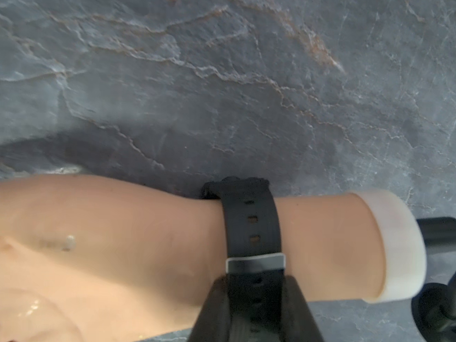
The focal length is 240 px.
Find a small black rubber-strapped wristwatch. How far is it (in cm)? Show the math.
Pixel: (256, 260)
Endpoints: (226, 266), (284, 255)
Size in the image = √((284 − 226)² + (266 − 255)²) = 59 px
Physical size ≈ 2.0 cm
Depth = focal length × physical size ÷ size in the image = 240 × 2.0 ÷ 59 = 8.1 cm
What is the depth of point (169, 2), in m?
0.107
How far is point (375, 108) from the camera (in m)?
0.166
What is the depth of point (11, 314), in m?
0.084
